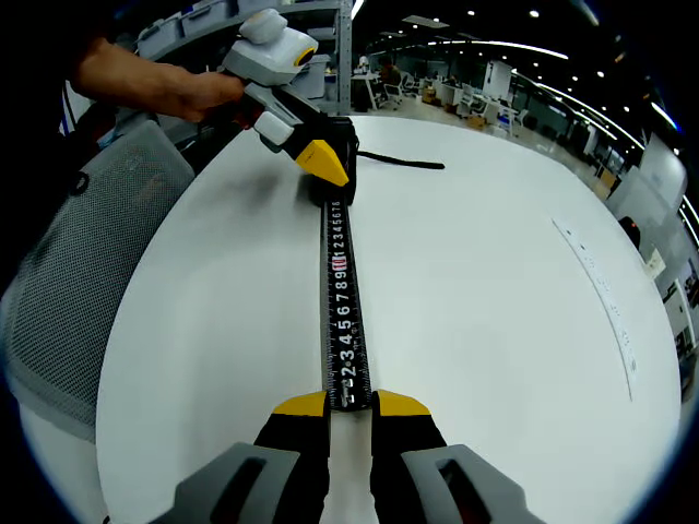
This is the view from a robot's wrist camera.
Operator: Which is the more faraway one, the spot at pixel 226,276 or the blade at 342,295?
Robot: It's the spot at pixel 226,276.
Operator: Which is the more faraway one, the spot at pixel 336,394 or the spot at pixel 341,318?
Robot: It's the spot at pixel 341,318.
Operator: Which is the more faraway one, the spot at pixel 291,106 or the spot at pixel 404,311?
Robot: It's the spot at pixel 291,106.
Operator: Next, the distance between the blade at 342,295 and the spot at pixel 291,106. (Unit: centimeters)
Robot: 21.5 cm
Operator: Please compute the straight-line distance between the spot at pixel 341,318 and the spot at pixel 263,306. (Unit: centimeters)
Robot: Around 6.6 cm.
